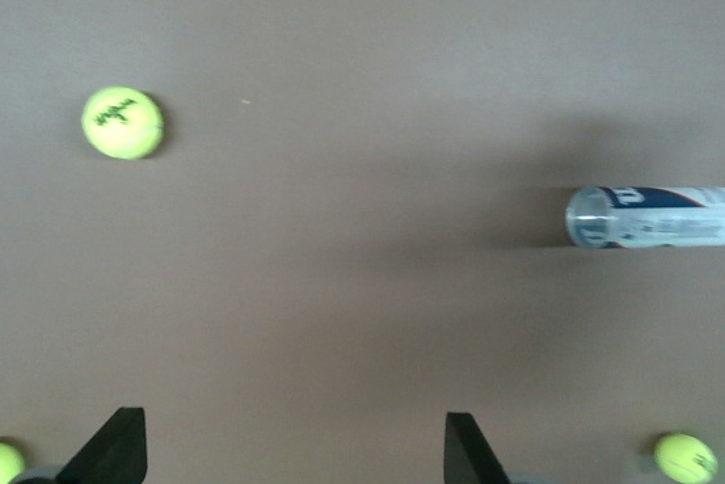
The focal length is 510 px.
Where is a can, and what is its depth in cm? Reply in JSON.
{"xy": [658, 218], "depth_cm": 52.9}
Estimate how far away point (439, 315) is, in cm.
64.3
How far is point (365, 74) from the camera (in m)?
0.553
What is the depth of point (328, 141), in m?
0.564
